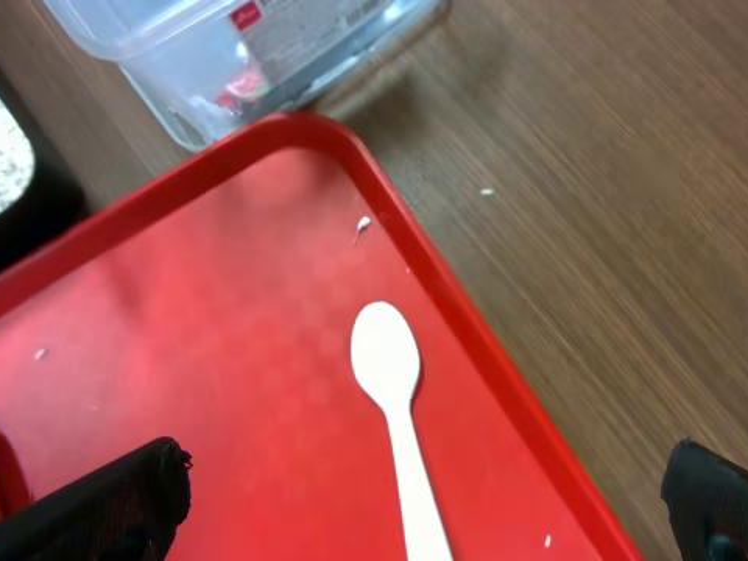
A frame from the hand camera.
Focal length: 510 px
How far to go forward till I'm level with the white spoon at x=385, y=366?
Looks like 14.6cm.

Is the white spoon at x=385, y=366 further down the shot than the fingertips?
No.

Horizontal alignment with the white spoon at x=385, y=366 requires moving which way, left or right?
Pretty sure it's left.

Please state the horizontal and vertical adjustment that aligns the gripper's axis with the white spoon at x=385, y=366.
The gripper should go 2.1cm to the left and 7.8cm down.

